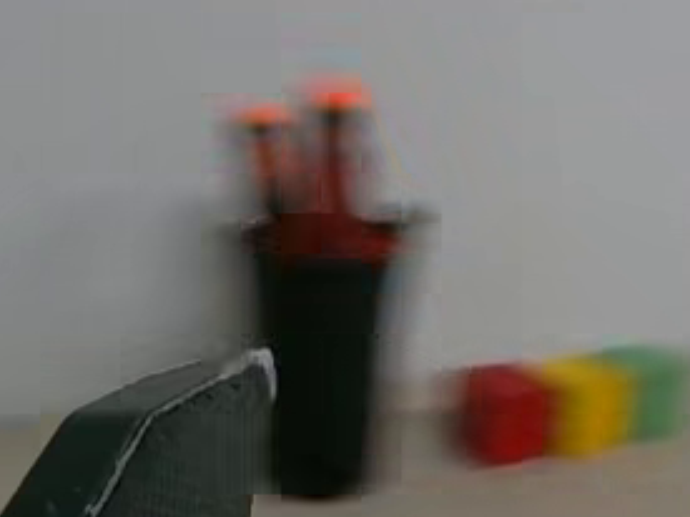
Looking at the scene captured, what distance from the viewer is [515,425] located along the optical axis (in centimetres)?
51.6

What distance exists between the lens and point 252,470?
0.100 meters

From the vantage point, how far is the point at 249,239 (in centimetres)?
47.8

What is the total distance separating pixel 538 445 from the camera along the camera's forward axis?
51.9 cm

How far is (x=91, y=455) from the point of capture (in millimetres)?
74

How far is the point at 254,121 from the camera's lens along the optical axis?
51.3 cm

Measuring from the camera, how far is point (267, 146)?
49.2 cm
